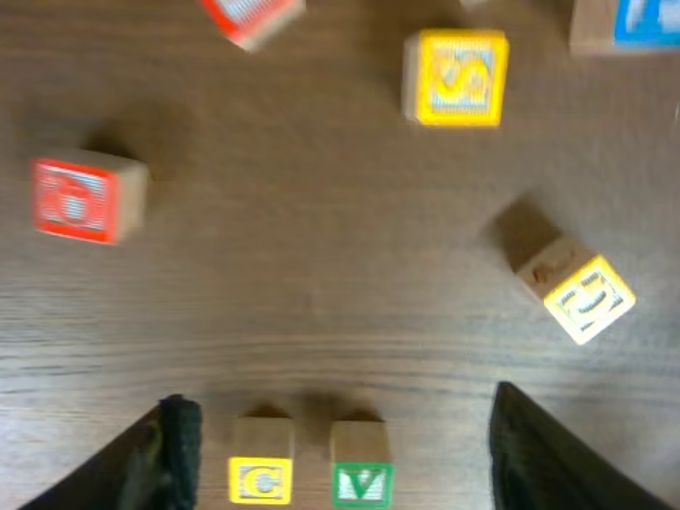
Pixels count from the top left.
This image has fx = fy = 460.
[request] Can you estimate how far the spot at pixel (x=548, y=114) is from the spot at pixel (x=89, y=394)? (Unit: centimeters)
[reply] 26.0 cm.
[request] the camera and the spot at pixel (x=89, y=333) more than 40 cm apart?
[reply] No.
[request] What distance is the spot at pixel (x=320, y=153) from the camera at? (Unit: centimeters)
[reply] 20.1 cm.
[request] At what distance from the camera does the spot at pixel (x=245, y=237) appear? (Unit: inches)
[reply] 8.3 in.
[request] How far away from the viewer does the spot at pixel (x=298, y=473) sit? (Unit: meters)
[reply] 0.256 m.
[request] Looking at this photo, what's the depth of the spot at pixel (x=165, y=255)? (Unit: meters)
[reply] 0.212 m.
